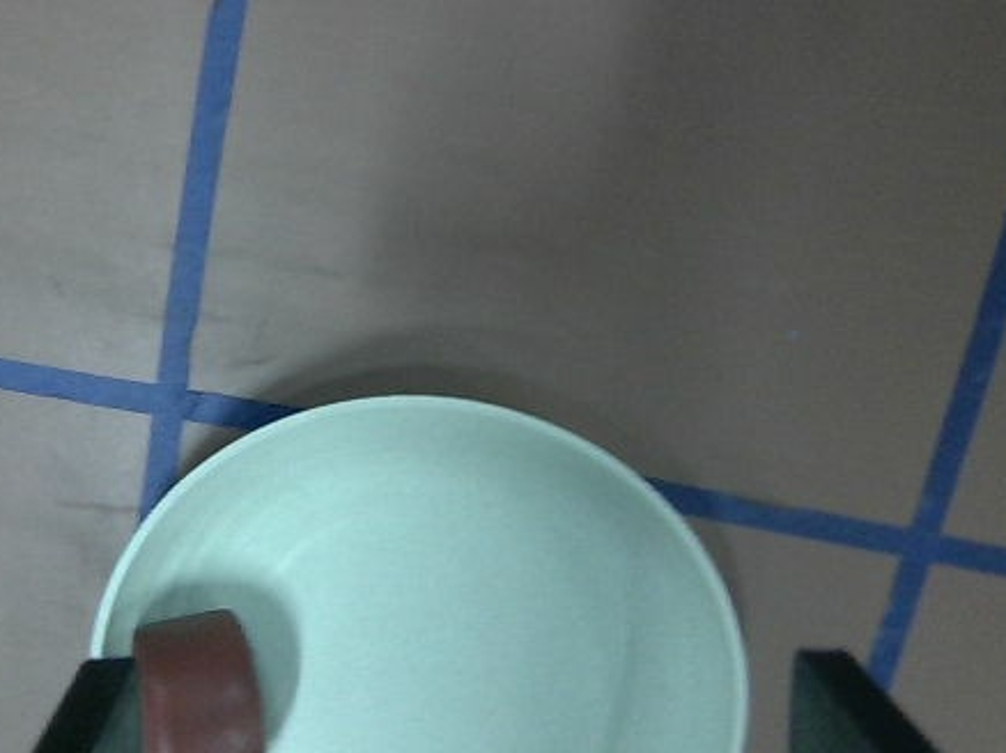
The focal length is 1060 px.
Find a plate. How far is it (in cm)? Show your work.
Location: (494, 637)
Endpoints: (97, 620), (736, 620)
Span in pixels = 736 - 97 = 639 px
Physical span: about 18.9 cm
Distance = focal length * physical span / span in pixels = 1060 * 18.9 / 639 = 31.4 cm
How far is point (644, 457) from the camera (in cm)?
33.1
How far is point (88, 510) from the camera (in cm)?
33.9
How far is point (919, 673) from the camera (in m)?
0.34
